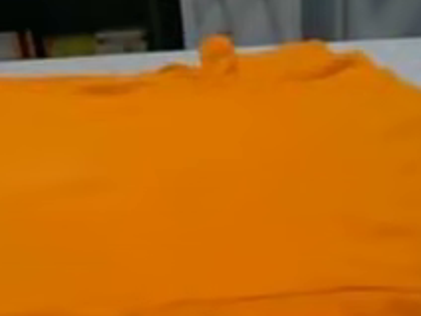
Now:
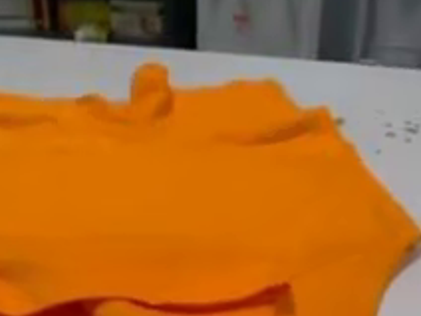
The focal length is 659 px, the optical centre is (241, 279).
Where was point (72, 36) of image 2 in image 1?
hidden
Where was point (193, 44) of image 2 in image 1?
hidden
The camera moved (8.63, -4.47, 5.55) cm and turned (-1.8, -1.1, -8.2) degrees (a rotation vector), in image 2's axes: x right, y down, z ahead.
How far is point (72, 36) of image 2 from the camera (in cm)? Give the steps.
Same point in image 1: hidden, so can't triangulate
Depth ~ 182.0 cm
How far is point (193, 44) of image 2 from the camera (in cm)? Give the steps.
Same point in image 1: hidden, so can't triangulate
Depth ~ 179.5 cm
